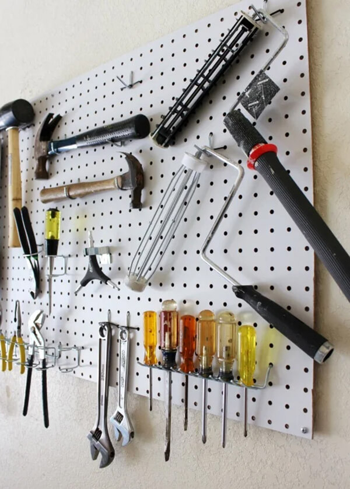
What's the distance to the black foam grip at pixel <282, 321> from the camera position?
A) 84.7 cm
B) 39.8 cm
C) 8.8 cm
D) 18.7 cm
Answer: A
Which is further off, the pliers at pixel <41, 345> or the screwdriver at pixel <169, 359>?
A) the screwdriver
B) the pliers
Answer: B
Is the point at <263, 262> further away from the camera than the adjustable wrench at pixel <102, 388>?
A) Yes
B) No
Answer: B
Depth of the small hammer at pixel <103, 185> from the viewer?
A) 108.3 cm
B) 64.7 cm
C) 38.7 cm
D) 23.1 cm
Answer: A
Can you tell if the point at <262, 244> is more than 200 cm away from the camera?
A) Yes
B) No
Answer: B
